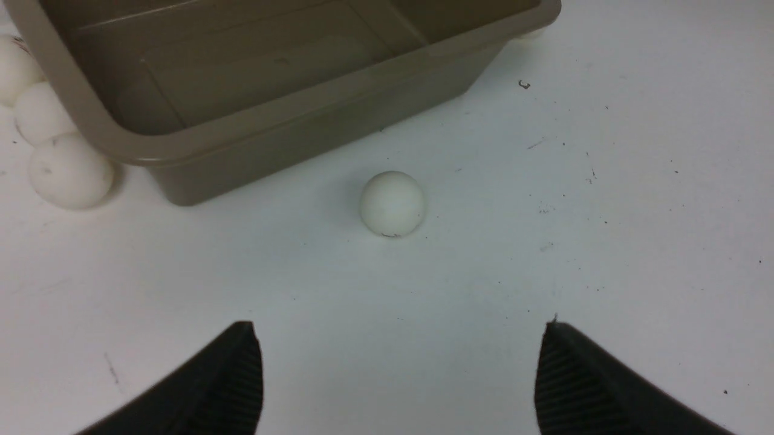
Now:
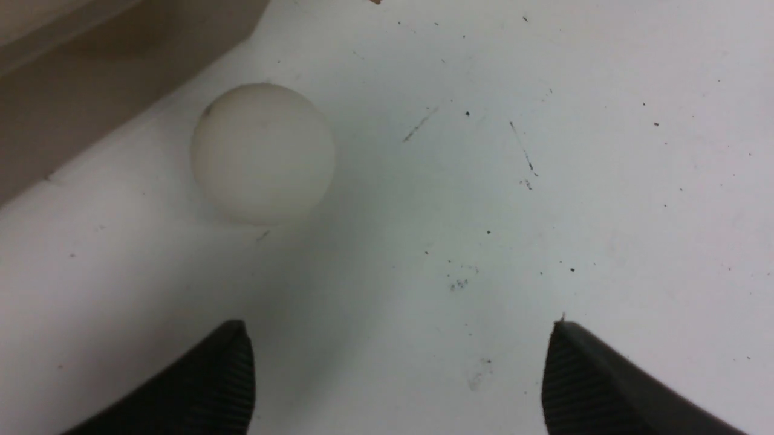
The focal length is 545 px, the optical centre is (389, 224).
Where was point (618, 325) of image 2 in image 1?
[625, 250]
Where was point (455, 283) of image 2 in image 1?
[543, 209]
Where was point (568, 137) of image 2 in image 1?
[618, 167]
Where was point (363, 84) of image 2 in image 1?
[514, 123]
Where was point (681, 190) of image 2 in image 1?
[683, 205]
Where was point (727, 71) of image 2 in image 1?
[737, 158]
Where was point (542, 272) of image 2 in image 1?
[589, 217]
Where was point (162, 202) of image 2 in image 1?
[424, 148]
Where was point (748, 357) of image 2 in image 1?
[703, 287]
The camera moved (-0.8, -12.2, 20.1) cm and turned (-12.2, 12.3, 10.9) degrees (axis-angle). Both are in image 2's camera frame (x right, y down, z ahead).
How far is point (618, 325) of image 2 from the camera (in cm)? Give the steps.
In image 1: (625, 250)
Lens distortion: small
With the camera's turn undone = (625, 250) rotated by (12.2, -12.3, -10.9) degrees = (489, 103)
Disparity in y = 103 - 325 = -222 px
Pixels from centre = 103 - 224 = -121 px
Depth = (focal length * move down - pixels from centre * move ahead) / disparity = (545 * (-12.2) - (-121) * 20.1) / (-222) = (-6649 - (-2432.1)) / (-222) = -4216.9 / (-222) = 19.0 cm
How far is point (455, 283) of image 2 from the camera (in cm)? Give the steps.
In image 1: (543, 209)
Lens distortion: small
With the camera's turn undone = (543, 209) rotated by (12.2, -12.3, -10.9) degrees = (409, 75)
Disparity in y = 75 - 283 = -208 px
Pixels from centre = 75 - 224 = -149 px
Depth = (focal length * move down - pixels from centre * move ahead) / disparity = (545 * (-12.2) - (-149) * 20.1) / (-208) = (-6649 - (-2994.9)) / (-208) = -3654.1 / (-208) = 17.6 cm
